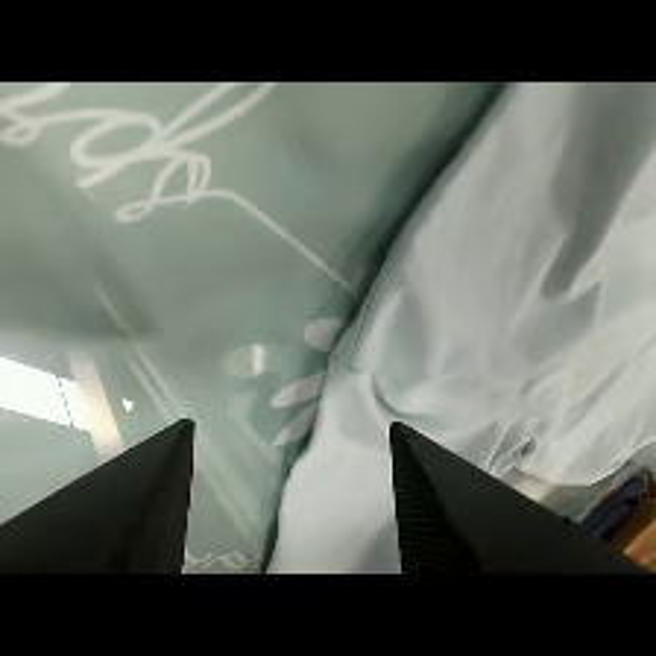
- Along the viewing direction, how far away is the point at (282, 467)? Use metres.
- roughly 0.262m
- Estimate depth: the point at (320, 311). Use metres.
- roughly 0.211m
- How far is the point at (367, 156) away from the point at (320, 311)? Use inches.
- roughly 2.0in
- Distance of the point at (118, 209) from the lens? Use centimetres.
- roughly 14.6cm
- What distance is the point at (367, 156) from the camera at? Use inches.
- roughly 7.1in
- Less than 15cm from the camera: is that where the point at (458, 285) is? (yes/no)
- no
